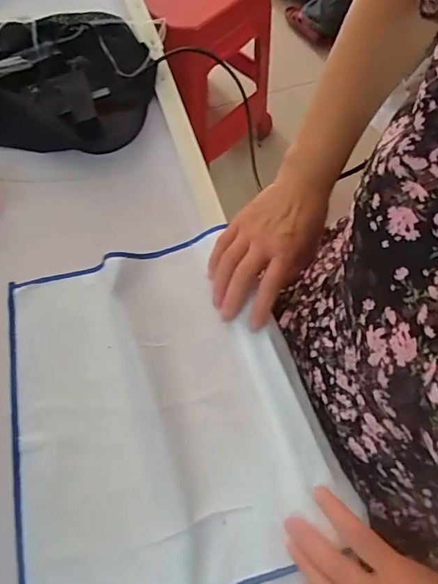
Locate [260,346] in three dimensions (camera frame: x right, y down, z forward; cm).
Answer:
(3.7, 4.9, 43.6)

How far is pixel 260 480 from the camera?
0.40 meters

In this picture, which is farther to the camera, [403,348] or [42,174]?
[42,174]

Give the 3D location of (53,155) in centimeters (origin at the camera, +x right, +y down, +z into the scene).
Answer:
(-18.5, -15.2, 50.7)

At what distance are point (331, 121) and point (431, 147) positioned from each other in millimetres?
224

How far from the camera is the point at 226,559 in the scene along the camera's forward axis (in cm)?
38.2

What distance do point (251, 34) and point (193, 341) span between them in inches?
33.85

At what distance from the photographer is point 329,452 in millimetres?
412

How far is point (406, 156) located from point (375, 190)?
0.03m

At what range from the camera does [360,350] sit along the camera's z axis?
10.76 inches

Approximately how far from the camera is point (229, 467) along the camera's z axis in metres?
0.41

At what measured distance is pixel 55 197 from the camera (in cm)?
50.4

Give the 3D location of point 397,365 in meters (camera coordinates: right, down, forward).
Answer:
(0.090, 0.037, 0.248)

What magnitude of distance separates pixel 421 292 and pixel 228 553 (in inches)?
10.58

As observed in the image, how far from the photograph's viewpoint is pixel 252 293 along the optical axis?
0.43 meters

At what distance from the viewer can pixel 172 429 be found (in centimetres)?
41.1

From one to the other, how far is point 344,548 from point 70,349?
27.6 cm

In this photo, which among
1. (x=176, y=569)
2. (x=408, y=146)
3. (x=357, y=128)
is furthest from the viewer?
(x=357, y=128)

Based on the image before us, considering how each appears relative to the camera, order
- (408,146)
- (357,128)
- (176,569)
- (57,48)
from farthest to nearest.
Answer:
1. (57,48)
2. (357,128)
3. (176,569)
4. (408,146)

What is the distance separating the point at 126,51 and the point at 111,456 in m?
0.45

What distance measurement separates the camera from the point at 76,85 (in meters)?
0.50

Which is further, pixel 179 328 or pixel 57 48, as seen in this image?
pixel 57 48
